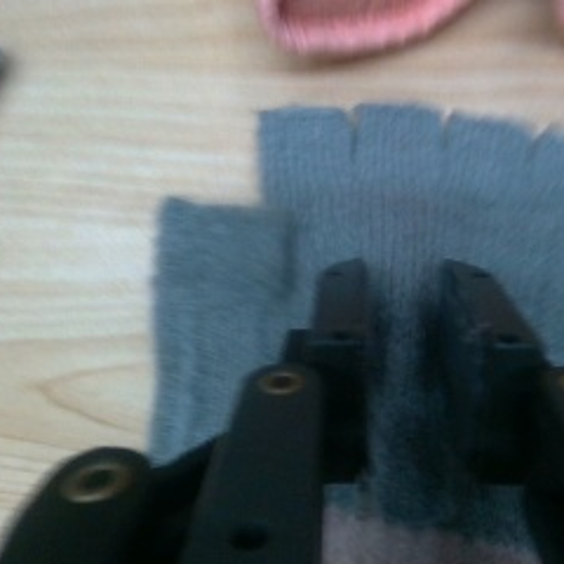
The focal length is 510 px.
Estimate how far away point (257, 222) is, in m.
0.099
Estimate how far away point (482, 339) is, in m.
0.070
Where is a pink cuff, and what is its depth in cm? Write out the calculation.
Pixel: (379, 27)
Edge pixels: (266, 27), (438, 27)
Size in pixels = 438 - 266 = 172 px
True size ≈ 5.0 cm
Depth = focal length * true size / size in pixels = 510 * 5.0 / 172 = 14.8 cm
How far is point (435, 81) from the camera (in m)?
0.152
